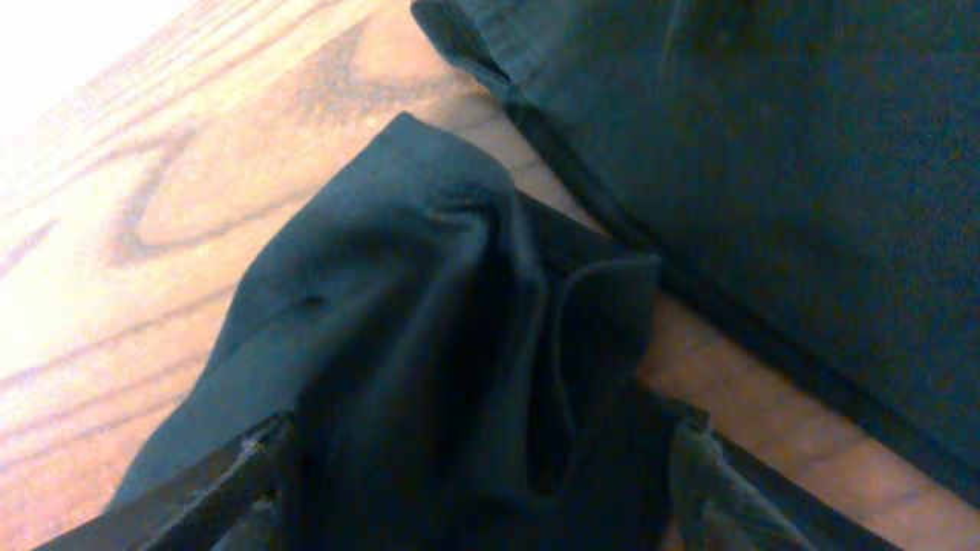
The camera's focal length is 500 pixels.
Suppose the robot wants the dark garment seen at (x=754, y=129) to leave its view as fast as possible. Should it rotate the camera left or right? left
Which image direction, left or right, takes a centred tool away from the dark garment seen at (x=754, y=129)? left
